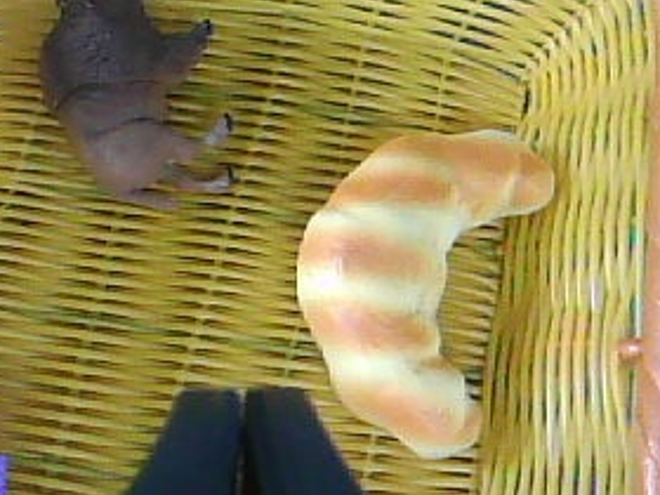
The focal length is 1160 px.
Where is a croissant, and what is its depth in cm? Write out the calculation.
Location: (371, 276)
Opposite edges: (365, 418), (452, 134)
Size in pixels = √((452 − 365)² + (418 − 134)²) = 297 px
Physical size ≈ 9.8 cm
Distance = focal length × physical size ÷ size in pixels = 1160 × 9.8 ÷ 297 = 38.3 cm
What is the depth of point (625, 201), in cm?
36.8
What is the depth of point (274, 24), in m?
0.43
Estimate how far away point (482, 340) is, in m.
0.40
